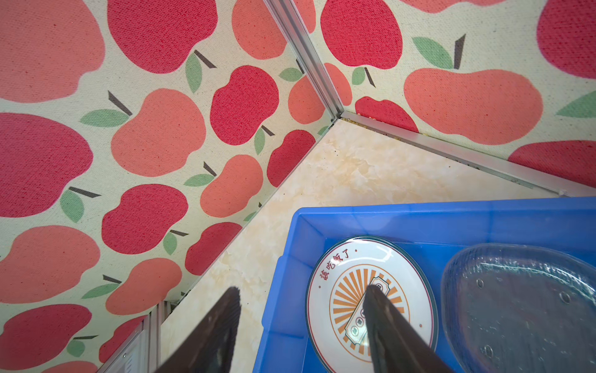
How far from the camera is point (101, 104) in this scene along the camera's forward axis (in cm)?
37.2

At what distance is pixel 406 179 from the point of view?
0.383 meters

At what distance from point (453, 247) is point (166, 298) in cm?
72.3

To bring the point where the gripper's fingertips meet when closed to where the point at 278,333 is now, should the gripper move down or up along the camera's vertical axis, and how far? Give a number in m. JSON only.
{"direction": "down", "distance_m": 0.150}

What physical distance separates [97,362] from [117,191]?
1.675 feet

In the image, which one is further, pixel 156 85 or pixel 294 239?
pixel 156 85

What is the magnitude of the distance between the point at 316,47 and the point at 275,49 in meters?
0.098

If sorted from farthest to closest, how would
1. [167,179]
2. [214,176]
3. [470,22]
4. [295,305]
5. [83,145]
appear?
[214,176], [167,179], [83,145], [295,305], [470,22]

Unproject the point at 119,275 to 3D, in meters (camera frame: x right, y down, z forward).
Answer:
(-0.446, 0.223, 0.509)

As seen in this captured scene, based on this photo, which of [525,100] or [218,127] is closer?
[525,100]

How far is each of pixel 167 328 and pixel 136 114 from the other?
486 mm

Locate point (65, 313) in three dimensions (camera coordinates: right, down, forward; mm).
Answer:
(-545, 293, 482)

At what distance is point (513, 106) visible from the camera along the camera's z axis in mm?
271

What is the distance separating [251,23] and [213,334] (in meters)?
0.527

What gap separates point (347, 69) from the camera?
0.473 m

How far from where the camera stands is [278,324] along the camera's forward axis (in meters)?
0.288

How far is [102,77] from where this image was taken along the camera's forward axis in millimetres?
359

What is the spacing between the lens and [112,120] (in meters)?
0.388

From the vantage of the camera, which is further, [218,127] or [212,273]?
[212,273]

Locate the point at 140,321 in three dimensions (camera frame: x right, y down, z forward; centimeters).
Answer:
(-45.9, 38.3, 59.4)

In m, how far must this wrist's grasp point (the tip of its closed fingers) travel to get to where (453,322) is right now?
0.244

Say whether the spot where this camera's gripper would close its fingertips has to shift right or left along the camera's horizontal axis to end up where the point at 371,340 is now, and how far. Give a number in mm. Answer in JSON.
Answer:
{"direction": "right", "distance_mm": 30}

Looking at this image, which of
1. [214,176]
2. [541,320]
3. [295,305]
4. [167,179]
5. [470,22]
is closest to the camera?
[541,320]

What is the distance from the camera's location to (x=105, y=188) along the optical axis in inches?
16.69

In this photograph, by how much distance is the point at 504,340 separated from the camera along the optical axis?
0.216 meters

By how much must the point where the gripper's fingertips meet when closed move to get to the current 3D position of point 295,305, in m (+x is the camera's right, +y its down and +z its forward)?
(-0.007, 0.134, 0.226)

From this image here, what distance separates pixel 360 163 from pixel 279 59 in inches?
12.09
